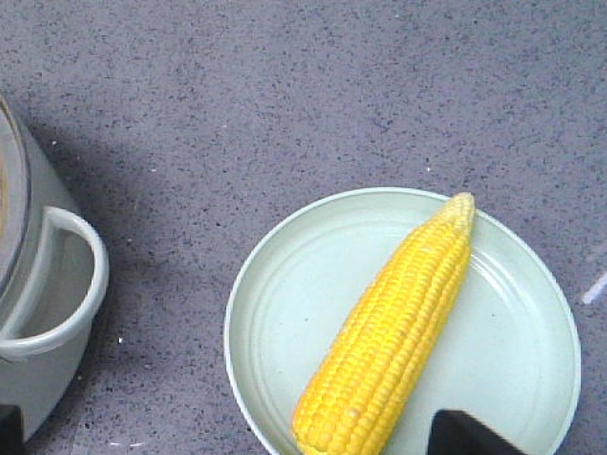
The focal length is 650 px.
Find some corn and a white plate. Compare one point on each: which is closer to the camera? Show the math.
Corn: pixel (348, 411), depth ≈ 33.4 cm
White plate: pixel (505, 358), depth ≈ 38.4 cm
Depths: 33.4 < 38.4
Closer: corn
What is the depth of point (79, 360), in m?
0.372
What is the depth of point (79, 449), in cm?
38.7
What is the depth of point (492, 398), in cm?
37.6
